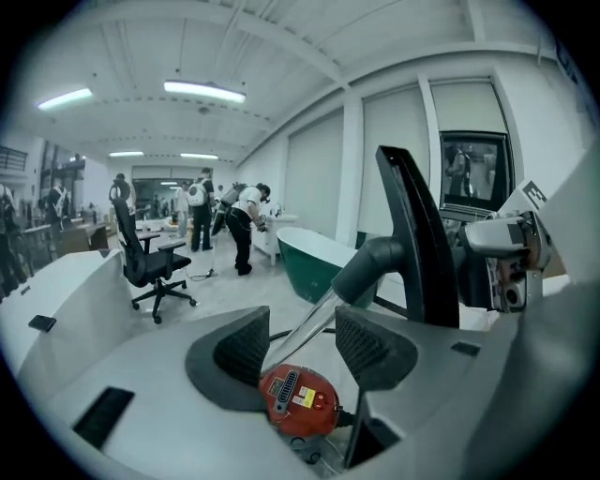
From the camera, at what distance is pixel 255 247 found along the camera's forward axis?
296.0 centimetres

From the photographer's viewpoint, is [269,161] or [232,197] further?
[269,161]

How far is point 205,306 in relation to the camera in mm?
1126

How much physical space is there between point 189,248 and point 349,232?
10.165 ft

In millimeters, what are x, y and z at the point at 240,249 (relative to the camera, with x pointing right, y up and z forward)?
(-825, -171, 1802)

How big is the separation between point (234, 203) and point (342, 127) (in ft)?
6.195

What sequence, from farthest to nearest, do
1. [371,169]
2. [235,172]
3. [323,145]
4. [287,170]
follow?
1. [235,172]
2. [287,170]
3. [323,145]
4. [371,169]

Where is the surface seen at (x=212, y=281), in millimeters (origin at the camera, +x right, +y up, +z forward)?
(-1124, -560, 1557)

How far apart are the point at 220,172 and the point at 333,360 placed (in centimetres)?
568.7

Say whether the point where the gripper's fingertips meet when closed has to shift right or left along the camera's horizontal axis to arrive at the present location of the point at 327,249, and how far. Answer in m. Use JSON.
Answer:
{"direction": "right", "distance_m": 0.303}

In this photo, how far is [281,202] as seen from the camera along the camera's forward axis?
296.4cm

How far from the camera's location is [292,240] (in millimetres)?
1692

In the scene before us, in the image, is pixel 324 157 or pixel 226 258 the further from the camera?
pixel 226 258

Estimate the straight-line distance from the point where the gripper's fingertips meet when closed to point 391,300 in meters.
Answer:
1.589

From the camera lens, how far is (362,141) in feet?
4.963

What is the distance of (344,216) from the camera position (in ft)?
5.612

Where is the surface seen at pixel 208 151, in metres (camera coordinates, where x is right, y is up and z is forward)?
(-2.916, 2.682, 3.542)

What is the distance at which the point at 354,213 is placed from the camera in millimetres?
1675

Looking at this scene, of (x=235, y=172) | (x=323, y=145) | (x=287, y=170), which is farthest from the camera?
(x=235, y=172)

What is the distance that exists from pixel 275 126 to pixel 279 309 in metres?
3.430

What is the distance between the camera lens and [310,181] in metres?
2.329

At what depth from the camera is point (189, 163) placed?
3.721m

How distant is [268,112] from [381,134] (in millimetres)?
2295

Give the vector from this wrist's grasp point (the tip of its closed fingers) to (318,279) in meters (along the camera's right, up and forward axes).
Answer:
(0.138, -0.333, 1.130)

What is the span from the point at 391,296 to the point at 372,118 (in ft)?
6.998

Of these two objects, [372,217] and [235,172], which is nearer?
[372,217]

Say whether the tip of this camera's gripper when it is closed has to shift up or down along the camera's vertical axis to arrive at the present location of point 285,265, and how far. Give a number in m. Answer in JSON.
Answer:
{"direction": "down", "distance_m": 0.253}
